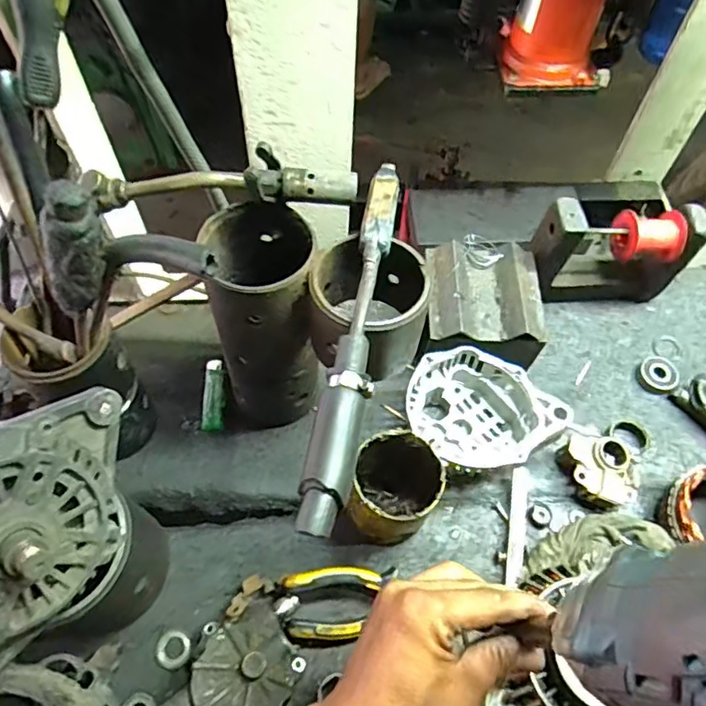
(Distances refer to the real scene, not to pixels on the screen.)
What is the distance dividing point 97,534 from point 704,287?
731 millimetres

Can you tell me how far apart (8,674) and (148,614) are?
0.452 ft

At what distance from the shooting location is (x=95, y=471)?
0.378 metres

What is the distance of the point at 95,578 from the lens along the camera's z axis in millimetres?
385

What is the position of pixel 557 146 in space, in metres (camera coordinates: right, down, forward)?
(0.787, -0.793, 2.155)

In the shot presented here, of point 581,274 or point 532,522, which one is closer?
point 532,522

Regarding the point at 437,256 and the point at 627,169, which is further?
the point at 627,169

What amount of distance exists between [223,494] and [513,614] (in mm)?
317

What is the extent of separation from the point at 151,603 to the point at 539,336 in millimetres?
445

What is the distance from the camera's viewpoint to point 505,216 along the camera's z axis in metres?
0.958

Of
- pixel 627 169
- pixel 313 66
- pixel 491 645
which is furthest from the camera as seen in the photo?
pixel 627 169

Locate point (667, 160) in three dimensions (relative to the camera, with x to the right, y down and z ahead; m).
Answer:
(0.618, -0.379, 1.103)

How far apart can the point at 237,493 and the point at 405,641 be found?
28.9cm

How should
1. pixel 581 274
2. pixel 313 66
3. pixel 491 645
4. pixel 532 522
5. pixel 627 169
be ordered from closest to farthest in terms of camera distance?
pixel 491 645 < pixel 532 522 < pixel 313 66 < pixel 581 274 < pixel 627 169

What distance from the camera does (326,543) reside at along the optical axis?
539mm

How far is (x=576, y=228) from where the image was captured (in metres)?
0.561

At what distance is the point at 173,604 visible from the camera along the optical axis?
1.668ft

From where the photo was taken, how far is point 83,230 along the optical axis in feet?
1.077

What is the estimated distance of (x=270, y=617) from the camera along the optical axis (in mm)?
474

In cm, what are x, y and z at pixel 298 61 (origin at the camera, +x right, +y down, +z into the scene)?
(-5.7, -30.6, 58.9)

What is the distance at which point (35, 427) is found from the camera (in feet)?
1.132

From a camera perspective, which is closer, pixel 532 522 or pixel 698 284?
pixel 532 522

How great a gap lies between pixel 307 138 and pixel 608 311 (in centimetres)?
42.3
